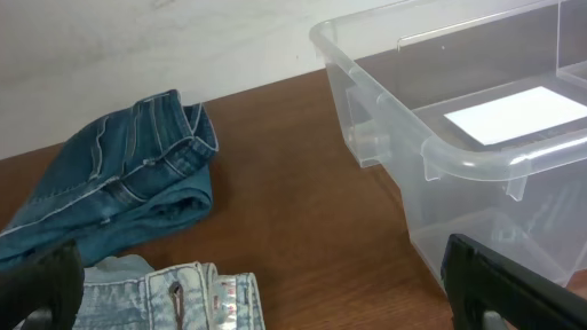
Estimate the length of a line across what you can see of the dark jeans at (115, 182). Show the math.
True span ≈ 21.9 cm
Edge pixels: (9, 224), (216, 143)
Apparent span = √((216 − 9)² + (224 − 143)²) = 222 px
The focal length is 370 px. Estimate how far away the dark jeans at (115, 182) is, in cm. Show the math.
Depth = focal length × true span ÷ apparent span = 370 × 21.9 ÷ 222 = 36.5 cm
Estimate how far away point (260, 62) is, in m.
0.618
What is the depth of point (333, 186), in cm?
37.4
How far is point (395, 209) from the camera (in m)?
0.330
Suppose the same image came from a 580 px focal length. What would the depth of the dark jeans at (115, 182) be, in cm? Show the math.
Depth = focal length × true span ÷ apparent span = 580 × 21.9 ÷ 222 = 57.2 cm
